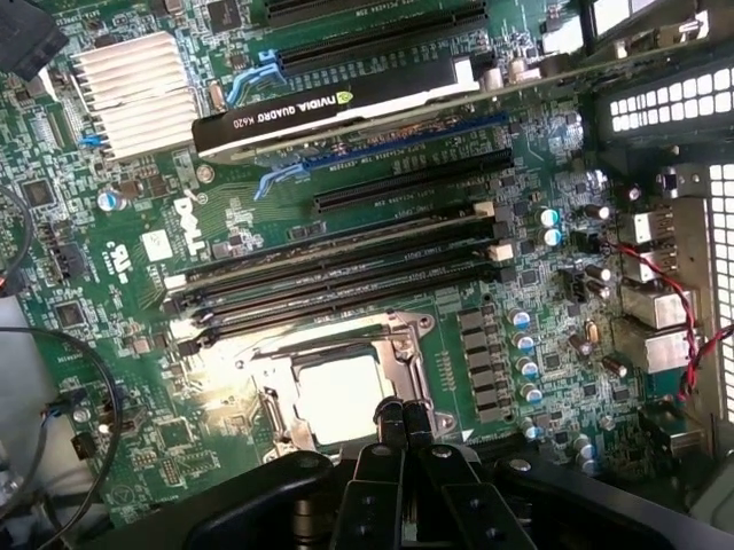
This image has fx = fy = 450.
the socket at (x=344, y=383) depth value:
219 millimeters
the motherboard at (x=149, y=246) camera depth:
211 millimeters
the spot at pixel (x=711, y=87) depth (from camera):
133 millimeters
